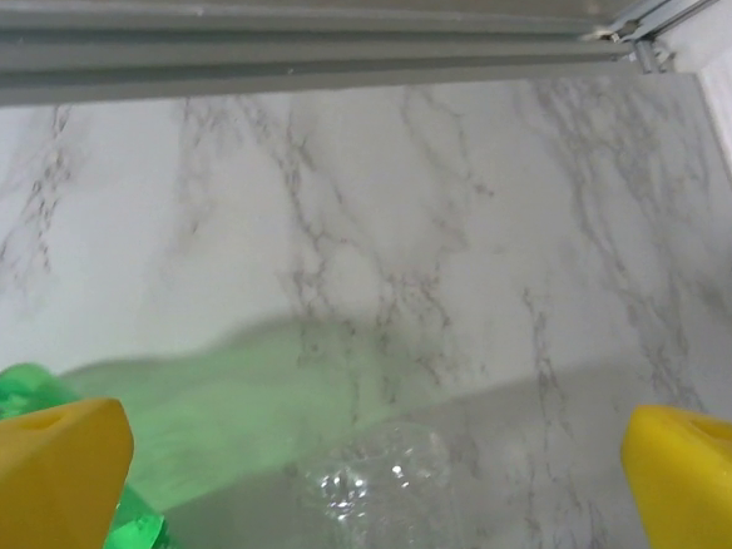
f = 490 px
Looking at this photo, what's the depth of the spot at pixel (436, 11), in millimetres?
355 millimetres

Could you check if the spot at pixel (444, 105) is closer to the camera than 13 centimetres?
nope

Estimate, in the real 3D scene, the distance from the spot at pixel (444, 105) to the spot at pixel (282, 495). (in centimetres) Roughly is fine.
24 centimetres

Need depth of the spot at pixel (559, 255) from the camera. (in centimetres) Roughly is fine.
33 centimetres

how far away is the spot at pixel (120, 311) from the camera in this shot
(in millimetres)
197 millimetres

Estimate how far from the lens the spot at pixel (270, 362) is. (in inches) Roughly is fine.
9 inches

